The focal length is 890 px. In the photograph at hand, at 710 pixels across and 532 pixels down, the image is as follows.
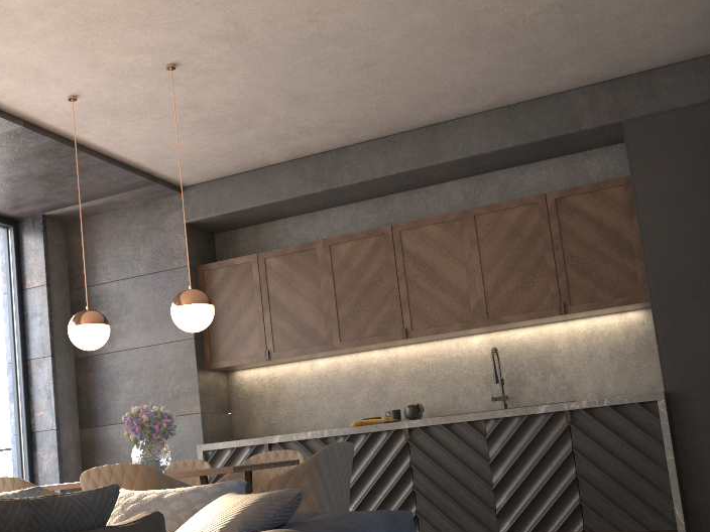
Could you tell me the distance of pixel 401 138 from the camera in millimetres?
6657

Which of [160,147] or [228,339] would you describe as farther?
[228,339]

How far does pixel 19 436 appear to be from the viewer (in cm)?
699

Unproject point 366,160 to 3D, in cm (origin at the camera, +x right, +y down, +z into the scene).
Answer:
(8, -78, 673)

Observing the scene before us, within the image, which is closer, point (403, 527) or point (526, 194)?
point (403, 527)

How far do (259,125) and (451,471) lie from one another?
2711 millimetres

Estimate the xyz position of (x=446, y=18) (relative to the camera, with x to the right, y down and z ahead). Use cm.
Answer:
(49, -134, 502)

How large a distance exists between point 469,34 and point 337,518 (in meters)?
3.44

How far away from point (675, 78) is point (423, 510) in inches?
130

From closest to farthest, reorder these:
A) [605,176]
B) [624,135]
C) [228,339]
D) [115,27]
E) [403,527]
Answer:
[403,527]
[115,27]
[624,135]
[605,176]
[228,339]

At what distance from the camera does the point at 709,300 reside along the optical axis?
573cm

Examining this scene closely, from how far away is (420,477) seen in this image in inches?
241

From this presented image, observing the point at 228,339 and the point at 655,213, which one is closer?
the point at 655,213

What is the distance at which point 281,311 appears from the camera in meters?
6.95

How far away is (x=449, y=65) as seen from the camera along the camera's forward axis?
5.63 meters

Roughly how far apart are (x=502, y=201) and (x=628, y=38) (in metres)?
1.60

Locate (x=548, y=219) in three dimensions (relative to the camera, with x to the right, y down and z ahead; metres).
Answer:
(1.33, -0.32, 6.32)

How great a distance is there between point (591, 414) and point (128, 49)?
3.60m

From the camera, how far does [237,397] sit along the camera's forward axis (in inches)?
290

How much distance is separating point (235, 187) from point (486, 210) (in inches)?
78.7

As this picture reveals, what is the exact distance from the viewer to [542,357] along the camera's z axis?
653 cm

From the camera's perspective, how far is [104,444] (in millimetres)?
7193

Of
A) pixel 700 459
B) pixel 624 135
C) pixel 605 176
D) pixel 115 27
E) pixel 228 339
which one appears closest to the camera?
pixel 115 27
